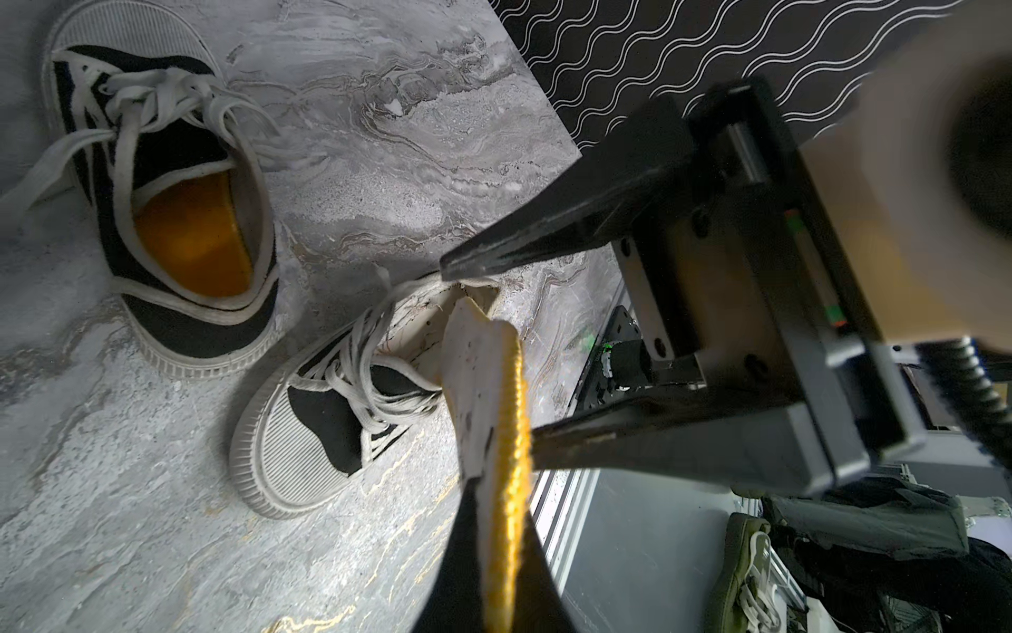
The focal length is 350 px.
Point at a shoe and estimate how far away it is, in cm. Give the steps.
Location: (339, 403)
Endpoints: (319, 339), (406, 430)
Apparent size = √((406 - 319)² + (430 - 339)²) = 126 px
Physical size ≈ 9.2 cm
Distance from the camera = focal length · physical size / apparent size = 350 · 9.2 / 126 = 25.6 cm
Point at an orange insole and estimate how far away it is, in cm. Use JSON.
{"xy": [187, 227], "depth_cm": 22.8}
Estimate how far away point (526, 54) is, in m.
0.607
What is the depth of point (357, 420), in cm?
26.3
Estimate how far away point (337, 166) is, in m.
0.336
